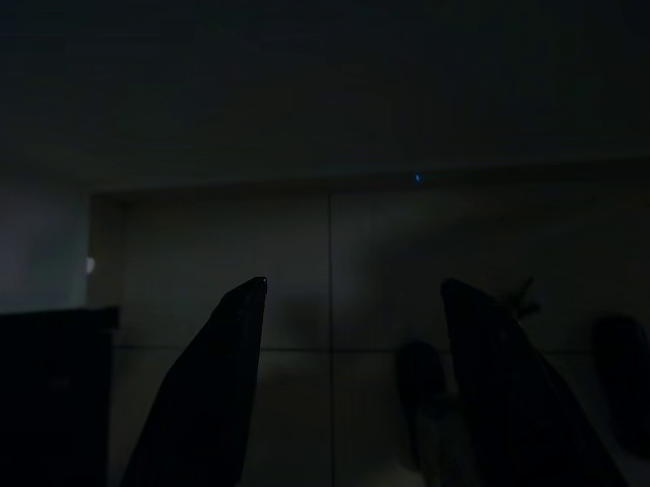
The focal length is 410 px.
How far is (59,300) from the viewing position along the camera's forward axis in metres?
0.61

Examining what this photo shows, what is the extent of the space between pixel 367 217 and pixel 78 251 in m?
0.47

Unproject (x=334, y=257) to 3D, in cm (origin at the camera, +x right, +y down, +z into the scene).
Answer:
(1.6, 2.1, 67.3)

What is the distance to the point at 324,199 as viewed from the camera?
691 mm

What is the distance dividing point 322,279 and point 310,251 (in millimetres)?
52

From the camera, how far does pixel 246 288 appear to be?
10.0cm

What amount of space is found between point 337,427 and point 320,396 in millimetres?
55

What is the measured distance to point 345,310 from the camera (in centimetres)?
65.8

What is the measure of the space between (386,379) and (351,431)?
97mm

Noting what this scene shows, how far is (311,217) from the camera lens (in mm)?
690

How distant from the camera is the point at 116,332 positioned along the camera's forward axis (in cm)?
72.6

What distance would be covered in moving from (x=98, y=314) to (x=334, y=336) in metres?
0.40

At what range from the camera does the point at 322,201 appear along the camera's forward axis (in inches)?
27.20

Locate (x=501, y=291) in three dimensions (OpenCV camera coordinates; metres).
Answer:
(0.275, 0.074, 0.633)

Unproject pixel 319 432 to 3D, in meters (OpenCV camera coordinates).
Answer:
(-0.009, 0.298, 0.638)

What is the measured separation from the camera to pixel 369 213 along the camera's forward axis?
67.5 cm

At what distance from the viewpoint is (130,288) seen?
0.74 metres

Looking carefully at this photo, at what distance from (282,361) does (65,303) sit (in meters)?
0.35
